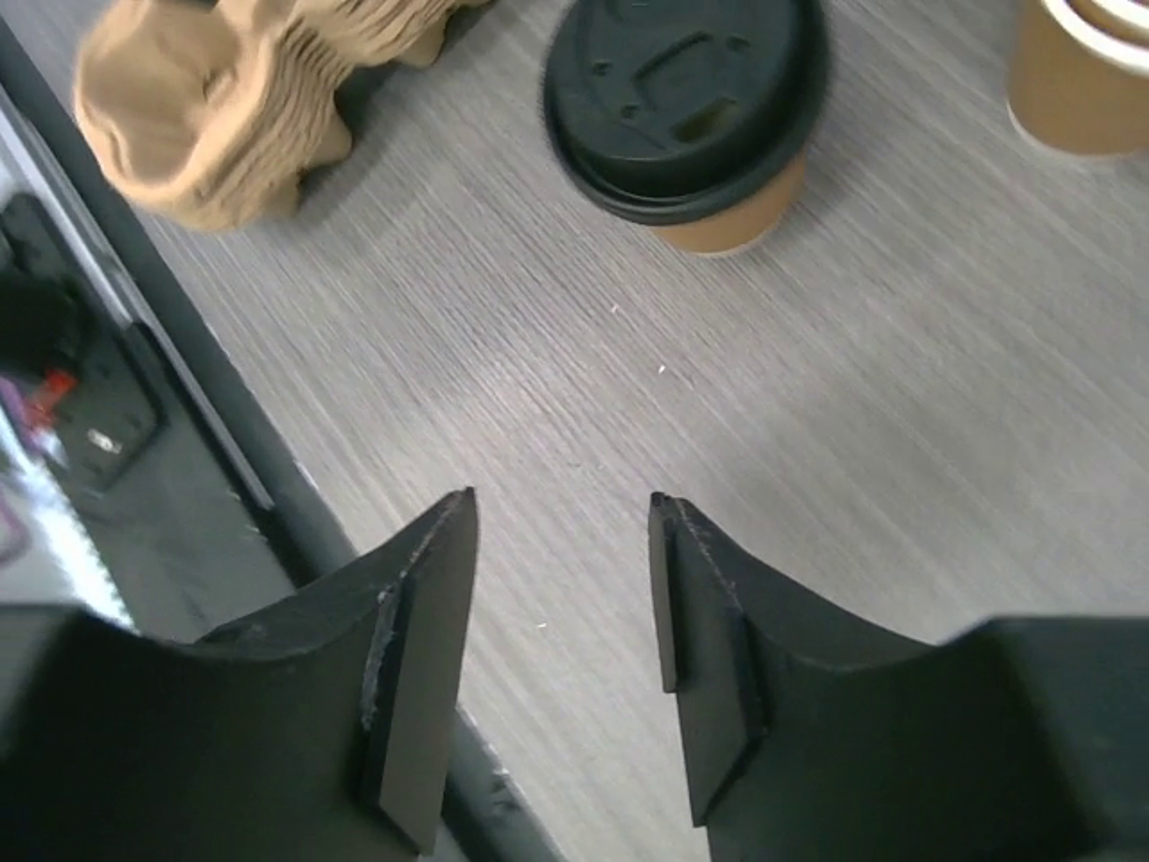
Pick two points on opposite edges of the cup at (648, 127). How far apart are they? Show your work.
Actual size ~ 8.1 cm
Edges: (546, 127), (814, 127)
Size in the image = 814 - 546 = 268 px
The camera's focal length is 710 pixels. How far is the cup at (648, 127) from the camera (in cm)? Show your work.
Depth = focal length * actual size / size in the image = 710 * 8.1 / 268 = 21.5 cm
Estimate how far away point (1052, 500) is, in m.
0.249
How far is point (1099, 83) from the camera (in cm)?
19.3
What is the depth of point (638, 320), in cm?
30.5
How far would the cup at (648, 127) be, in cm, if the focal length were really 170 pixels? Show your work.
Depth = focal length * actual size / size in the image = 170 * 8.1 / 268 = 5.1 cm
